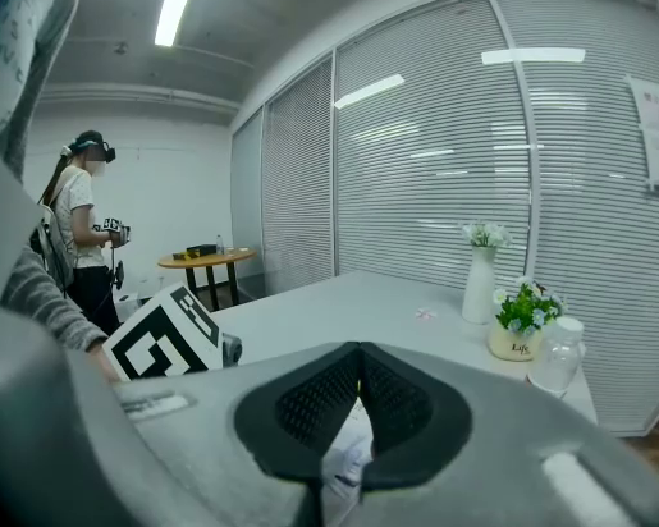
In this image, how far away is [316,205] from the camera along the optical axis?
139.8 cm

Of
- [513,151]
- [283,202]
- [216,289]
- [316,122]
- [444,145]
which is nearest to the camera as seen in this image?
[513,151]

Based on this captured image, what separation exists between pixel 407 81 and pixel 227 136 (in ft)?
9.814

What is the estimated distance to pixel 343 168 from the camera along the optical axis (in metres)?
1.162

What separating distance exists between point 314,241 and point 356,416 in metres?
1.291

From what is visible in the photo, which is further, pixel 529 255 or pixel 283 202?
pixel 283 202

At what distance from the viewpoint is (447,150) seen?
0.700m

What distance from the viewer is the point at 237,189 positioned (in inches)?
99.69

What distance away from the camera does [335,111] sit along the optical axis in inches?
43.79

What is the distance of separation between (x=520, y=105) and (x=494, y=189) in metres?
0.412

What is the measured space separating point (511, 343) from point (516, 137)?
80.8 centimetres

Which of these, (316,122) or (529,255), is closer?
(529,255)

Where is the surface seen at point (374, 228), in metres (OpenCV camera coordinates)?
(0.258, -0.203, 1.083)

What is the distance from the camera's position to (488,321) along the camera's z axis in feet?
1.573

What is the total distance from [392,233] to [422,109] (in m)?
0.689

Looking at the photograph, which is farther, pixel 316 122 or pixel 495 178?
pixel 316 122

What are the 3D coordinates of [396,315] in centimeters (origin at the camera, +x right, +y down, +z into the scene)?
(21.6, 17.6, 61.1)

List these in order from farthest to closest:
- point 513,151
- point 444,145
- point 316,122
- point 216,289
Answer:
point 216,289
point 316,122
point 444,145
point 513,151

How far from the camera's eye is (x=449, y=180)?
0.729 meters

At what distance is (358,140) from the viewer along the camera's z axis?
103.7 cm

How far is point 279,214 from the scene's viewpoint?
1787 mm

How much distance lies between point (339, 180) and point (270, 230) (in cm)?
102.8

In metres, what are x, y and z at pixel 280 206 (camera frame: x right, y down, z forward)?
(-0.462, -0.522, 1.755)
